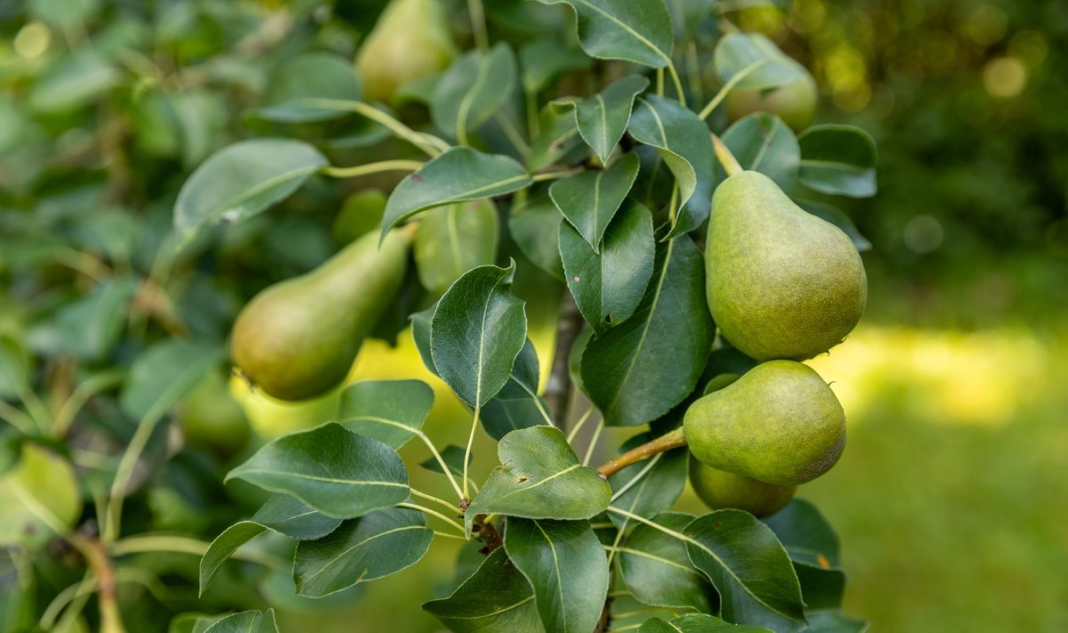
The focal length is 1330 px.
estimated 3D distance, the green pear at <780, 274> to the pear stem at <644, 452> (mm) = 93
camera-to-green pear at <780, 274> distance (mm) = 492
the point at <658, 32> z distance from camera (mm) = 572
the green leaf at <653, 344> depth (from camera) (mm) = 541
